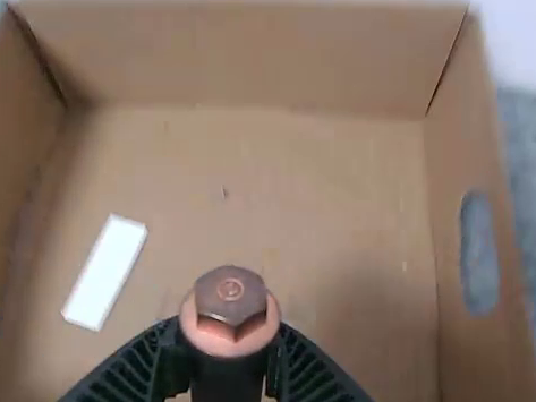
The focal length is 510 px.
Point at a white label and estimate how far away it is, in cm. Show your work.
Location: (104, 270)
Edges: (79, 324), (131, 220)
Span in pixels = √((131 - 79)² + (324 - 220)²) = 116 px
Physical span ≈ 5.2 cm
Depth = focal length · physical span / span in pixels = 510 · 5.2 / 116 = 22.9 cm
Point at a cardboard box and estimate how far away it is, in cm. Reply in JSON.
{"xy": [453, 146], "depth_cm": 21.6}
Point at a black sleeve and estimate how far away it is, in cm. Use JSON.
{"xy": [223, 394], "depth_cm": 11.9}
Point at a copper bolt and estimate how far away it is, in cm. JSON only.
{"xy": [229, 302], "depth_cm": 10.9}
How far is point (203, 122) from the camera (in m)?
0.261
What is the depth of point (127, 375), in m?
0.106
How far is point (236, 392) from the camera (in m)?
0.119
